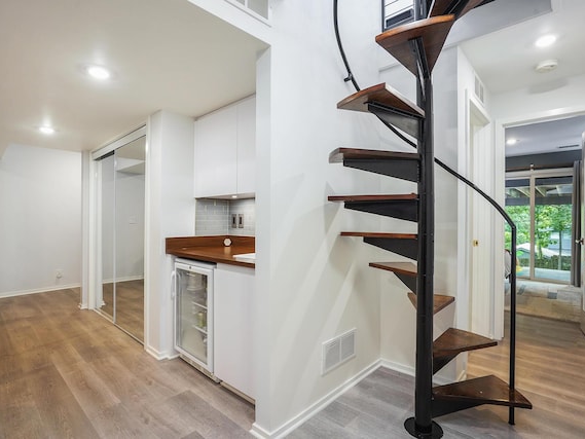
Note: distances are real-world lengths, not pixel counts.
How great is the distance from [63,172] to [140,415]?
16.5ft

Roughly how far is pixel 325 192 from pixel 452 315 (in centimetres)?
130

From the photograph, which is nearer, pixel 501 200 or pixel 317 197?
pixel 317 197

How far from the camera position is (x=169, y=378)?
239cm

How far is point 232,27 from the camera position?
1.61 meters

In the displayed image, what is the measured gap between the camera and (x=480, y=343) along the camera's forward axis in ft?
6.09

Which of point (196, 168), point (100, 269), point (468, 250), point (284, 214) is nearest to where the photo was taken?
point (284, 214)

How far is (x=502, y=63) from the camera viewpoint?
2575 mm

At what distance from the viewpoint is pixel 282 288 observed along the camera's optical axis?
70.4 inches

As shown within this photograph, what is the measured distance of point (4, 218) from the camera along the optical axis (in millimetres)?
4890

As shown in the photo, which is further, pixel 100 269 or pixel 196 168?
pixel 100 269

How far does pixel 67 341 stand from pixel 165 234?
62.3 inches

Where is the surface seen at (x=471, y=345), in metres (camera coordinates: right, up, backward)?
(1.04, -0.73, -1.83)

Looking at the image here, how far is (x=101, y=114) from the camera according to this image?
2.87 metres

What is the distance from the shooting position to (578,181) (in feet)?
18.6

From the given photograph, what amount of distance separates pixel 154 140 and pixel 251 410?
90.8 inches

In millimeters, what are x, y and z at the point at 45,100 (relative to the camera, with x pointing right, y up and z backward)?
(-1950, 943, -2520)

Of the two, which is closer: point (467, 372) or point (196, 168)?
point (467, 372)

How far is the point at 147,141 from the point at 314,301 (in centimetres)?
214

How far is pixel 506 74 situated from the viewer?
277 cm

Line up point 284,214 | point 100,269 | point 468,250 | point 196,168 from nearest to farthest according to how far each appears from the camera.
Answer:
point 284,214
point 468,250
point 196,168
point 100,269

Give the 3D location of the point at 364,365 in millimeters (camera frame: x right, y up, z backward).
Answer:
(552, -1119, -2431)

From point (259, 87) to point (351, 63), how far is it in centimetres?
92
